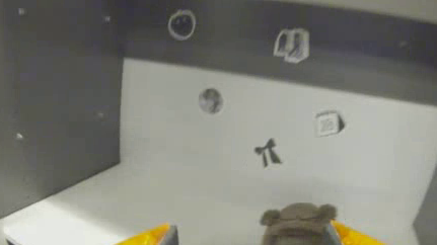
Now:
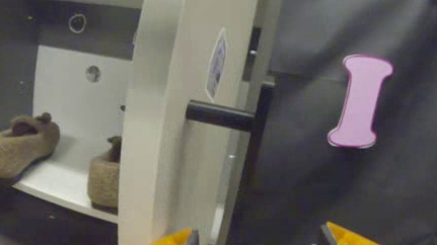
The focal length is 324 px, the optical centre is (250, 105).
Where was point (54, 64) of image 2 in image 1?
[149, 87]
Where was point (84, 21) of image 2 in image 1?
[192, 22]
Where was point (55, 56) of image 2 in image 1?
[150, 74]
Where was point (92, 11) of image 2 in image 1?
[202, 6]
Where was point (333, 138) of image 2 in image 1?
out of view
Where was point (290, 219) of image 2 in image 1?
out of view
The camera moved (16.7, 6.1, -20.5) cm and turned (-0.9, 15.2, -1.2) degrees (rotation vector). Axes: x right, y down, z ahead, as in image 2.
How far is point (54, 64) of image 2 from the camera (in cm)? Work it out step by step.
Match in image 1: (149, 87)
Lens distortion: too large to triangulate
Depth by eye ≈ 63.7 cm
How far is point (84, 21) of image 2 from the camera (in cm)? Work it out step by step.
Match in image 1: (192, 22)
Lens distortion: too large to triangulate
Depth by eye ≈ 62.0 cm
